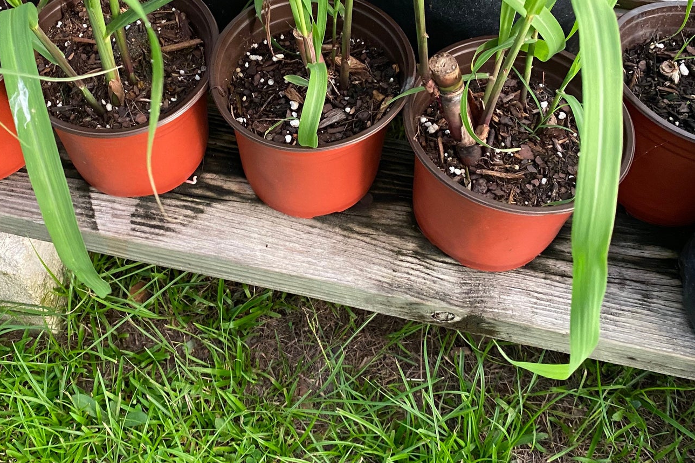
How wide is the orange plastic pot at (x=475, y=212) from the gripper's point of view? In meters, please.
Just about 0.161 meters.

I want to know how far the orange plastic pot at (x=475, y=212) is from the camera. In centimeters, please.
It's 73.1 centimeters away.

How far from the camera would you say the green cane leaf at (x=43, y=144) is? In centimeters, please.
The green cane leaf at (x=43, y=144) sits about 64.0 centimeters away.

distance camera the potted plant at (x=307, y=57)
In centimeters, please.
75.5 centimeters from the camera.

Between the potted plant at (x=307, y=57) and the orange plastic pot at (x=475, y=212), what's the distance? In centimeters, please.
My estimate is 16.9 centimeters.

